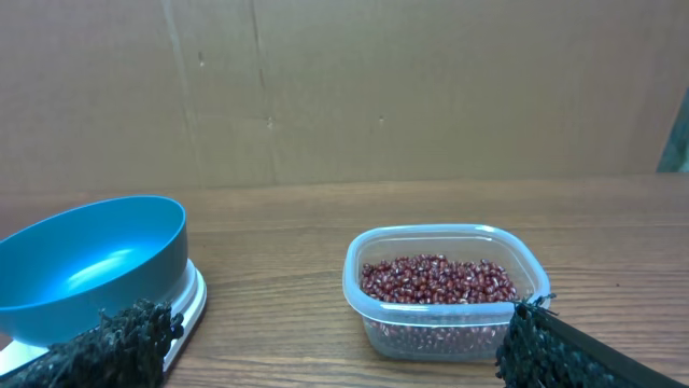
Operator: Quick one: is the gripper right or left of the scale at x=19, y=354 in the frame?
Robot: right
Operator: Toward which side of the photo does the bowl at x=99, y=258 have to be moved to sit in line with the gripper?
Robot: right
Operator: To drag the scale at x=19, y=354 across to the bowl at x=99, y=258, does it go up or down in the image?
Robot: up
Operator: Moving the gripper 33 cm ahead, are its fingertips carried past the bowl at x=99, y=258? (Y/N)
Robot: Y
